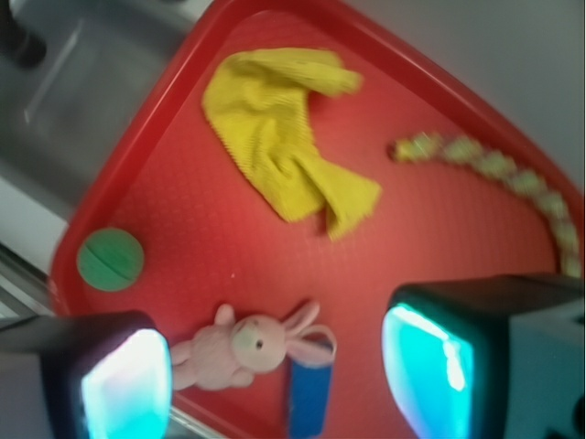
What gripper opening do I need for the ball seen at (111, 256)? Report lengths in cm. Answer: 3.8
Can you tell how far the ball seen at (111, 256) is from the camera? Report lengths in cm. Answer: 17.3
